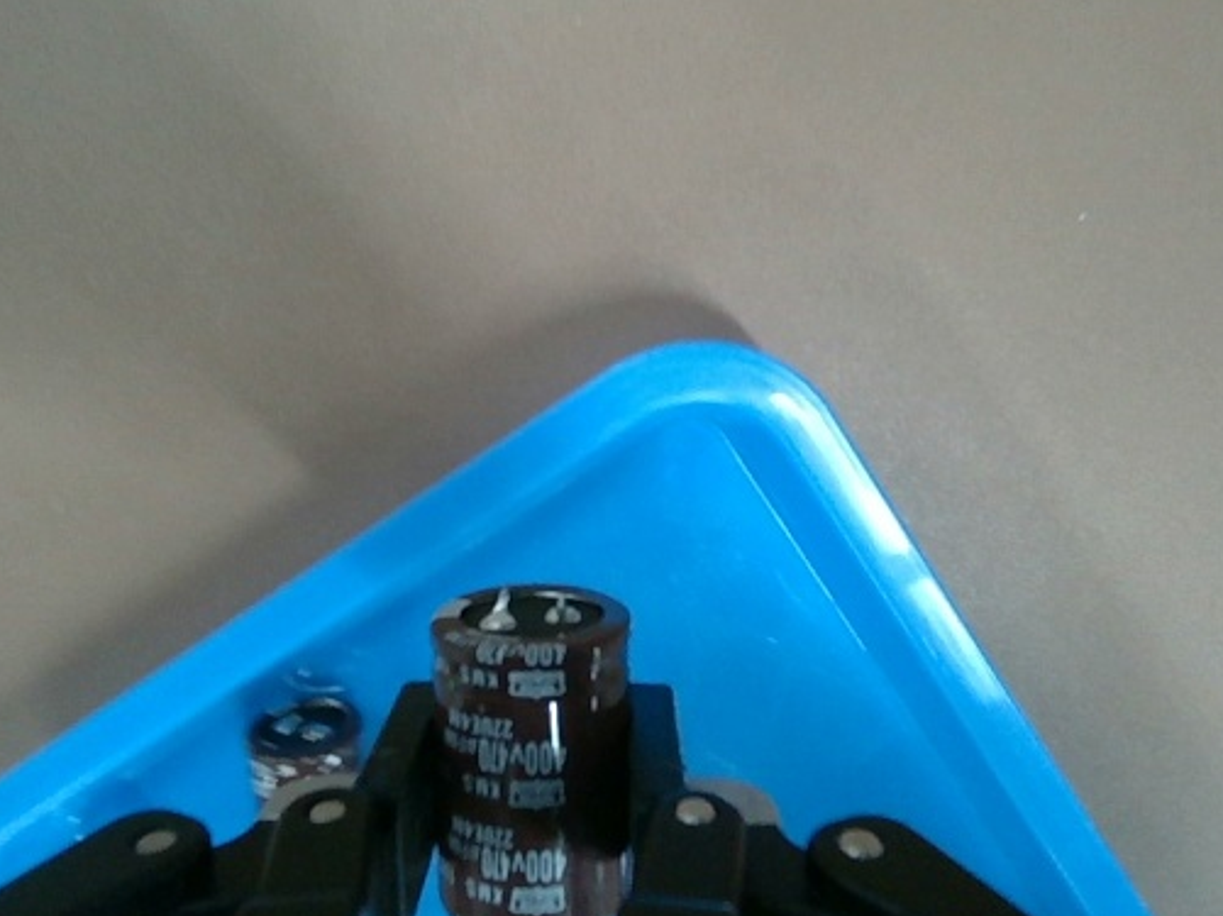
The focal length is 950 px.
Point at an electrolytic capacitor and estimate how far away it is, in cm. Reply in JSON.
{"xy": [530, 756], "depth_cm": 12.7}
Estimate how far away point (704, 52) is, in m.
0.223
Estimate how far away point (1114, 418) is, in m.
0.247
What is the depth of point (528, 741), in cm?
12.7
